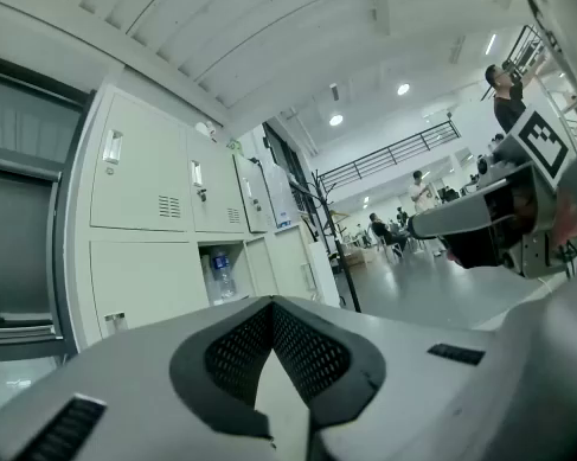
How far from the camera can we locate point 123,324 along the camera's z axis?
0.857ft

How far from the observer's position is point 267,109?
1.470 m

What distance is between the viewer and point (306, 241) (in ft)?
2.140

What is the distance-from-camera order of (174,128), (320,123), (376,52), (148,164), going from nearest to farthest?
(148,164)
(174,128)
(376,52)
(320,123)

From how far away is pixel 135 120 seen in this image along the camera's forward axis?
36.4 cm

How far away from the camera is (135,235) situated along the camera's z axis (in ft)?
1.105

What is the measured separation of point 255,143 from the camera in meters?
2.297

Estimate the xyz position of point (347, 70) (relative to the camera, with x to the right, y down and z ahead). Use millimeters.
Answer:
(565, -1404, 1200)

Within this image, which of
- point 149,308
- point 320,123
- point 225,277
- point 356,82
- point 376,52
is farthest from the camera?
point 320,123

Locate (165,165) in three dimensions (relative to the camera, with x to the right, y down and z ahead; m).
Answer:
(-0.378, -0.193, 0.452)

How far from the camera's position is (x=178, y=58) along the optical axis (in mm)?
872

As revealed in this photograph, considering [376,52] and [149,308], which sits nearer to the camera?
[149,308]

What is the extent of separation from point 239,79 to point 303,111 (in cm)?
342.0

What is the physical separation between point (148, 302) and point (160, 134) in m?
0.507

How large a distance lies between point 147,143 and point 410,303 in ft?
9.204

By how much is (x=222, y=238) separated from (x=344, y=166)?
5.575 metres

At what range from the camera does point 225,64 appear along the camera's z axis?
108.9 centimetres

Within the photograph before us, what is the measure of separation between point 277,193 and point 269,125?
372.9 cm

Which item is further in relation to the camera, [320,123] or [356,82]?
[320,123]

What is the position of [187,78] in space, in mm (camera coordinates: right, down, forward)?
(-855, -1291, 1069)

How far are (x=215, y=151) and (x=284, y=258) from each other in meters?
0.554

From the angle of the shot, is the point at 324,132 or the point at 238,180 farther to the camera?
the point at 324,132

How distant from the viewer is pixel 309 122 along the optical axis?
179.28 inches
